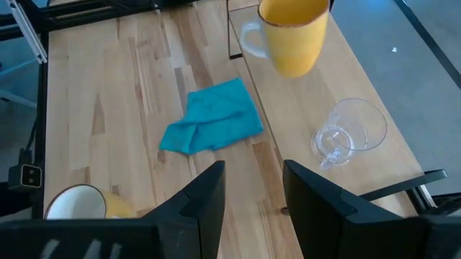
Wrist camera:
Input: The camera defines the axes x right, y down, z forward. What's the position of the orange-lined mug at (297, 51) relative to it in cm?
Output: (8.4, -10.7, 31.6)
